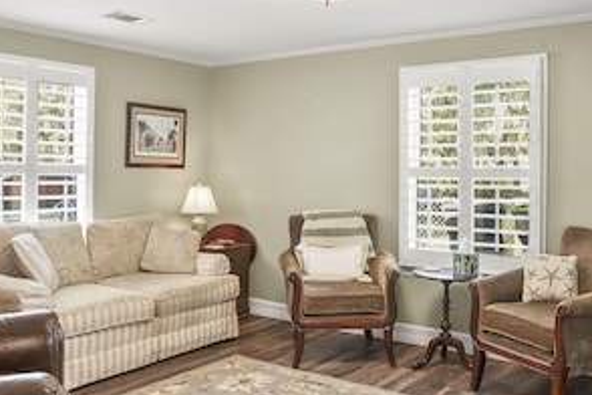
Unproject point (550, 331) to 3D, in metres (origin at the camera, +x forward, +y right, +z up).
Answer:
(3.33, 1.36, -0.71)

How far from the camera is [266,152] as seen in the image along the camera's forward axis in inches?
221

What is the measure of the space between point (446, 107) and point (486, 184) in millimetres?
653

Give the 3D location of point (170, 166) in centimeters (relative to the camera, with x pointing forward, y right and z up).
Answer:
(564, -113, 28)

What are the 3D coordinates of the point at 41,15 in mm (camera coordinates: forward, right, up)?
(4222, -1718, 1233)

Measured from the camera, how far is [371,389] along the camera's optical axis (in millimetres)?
3771

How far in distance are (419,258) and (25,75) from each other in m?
3.25

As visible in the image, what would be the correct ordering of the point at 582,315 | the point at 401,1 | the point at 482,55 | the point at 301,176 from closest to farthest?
the point at 582,315 < the point at 401,1 < the point at 482,55 < the point at 301,176

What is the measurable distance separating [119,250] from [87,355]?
1.19 meters

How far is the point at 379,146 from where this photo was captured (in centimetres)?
500

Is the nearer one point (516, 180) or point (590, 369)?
point (590, 369)

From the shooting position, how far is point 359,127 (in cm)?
509

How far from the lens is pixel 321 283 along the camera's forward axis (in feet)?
14.5

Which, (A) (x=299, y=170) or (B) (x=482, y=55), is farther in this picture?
(A) (x=299, y=170)

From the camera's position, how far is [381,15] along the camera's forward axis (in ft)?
13.7

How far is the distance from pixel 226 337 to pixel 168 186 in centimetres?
155

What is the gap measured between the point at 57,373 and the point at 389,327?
2365 mm

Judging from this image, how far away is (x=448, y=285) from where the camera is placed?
429 cm

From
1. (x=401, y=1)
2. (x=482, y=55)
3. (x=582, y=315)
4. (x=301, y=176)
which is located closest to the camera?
(x=582, y=315)

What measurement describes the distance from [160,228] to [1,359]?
2721 mm

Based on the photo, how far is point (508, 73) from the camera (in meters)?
4.38

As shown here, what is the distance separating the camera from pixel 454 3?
151 inches

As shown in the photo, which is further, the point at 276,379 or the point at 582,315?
the point at 276,379
